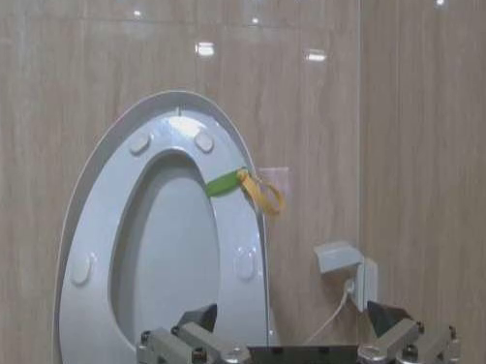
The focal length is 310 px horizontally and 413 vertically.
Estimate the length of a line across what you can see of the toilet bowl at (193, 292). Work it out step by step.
Real size ≈ 39.6 cm
Edges: (59, 257), (271, 313)
Apparent size = √((271 - 59)² + (313 - 257)²) = 219 px
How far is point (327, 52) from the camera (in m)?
0.938
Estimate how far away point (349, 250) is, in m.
0.852
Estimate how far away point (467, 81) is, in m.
0.471
